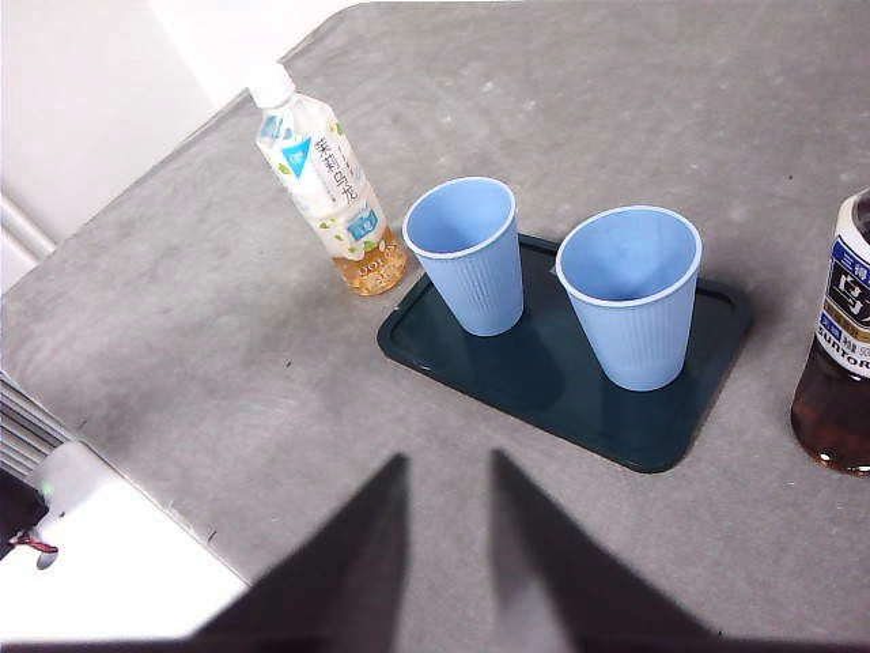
If I drew a straight line from the bottle at <303, 143> to the tray at <536, 373>, how long would it be?
=> 0.23 m
width of the bottle at <303, 143>?
=> 0.06 m
camera to the bottle at <303, 143> distance pls
=> 0.43 m
